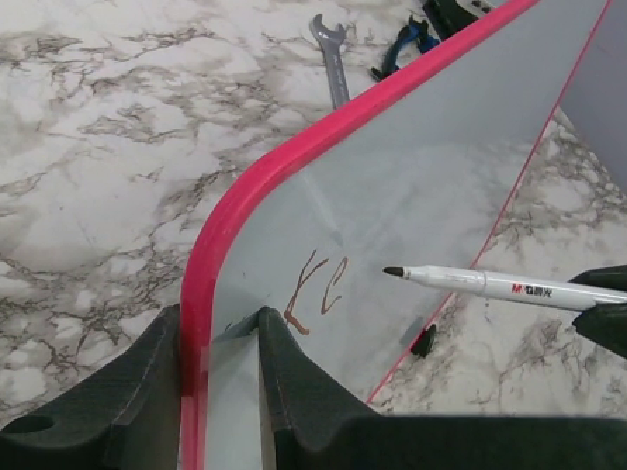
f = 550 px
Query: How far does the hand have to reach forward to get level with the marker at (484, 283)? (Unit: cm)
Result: 3.9
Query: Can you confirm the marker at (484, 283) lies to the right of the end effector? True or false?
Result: True.
